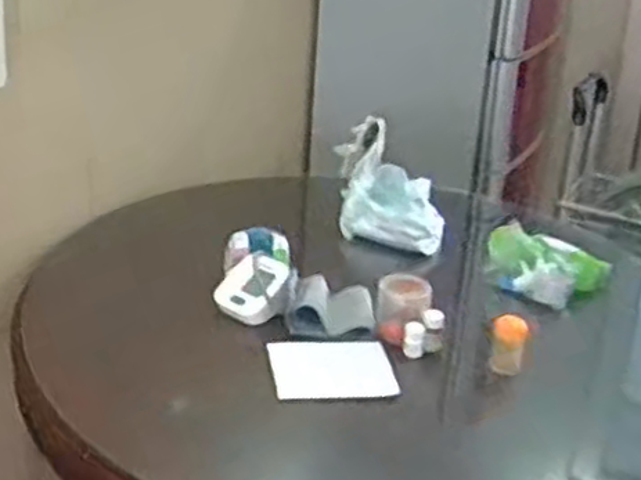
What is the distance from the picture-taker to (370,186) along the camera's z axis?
2029 mm

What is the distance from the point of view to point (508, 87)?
2682mm

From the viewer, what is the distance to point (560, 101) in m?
2.784

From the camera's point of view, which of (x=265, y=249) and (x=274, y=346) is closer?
(x=274, y=346)

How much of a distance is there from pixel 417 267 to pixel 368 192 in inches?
8.42

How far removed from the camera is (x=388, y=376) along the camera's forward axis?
1.501 metres

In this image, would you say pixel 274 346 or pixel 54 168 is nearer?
pixel 274 346

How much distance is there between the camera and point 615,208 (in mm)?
2682

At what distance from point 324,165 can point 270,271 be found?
1.289 meters

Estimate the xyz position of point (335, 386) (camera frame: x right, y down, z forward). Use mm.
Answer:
(19, 228, 1476)

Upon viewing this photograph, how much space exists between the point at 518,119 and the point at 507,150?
9.8 cm

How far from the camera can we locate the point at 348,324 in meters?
1.659

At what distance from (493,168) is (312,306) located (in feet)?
4.182

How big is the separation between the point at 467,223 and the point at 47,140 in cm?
129.6

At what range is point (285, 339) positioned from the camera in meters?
1.621

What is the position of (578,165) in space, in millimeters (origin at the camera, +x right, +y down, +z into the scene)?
(745, -229, 2837)

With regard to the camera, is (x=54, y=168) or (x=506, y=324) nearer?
(x=506, y=324)

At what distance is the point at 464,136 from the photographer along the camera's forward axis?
2803mm

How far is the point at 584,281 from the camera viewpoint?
1.840 metres

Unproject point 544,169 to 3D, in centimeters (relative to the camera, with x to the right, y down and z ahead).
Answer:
(63.4, -21.1, 275.6)

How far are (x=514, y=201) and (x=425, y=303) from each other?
4.002 ft
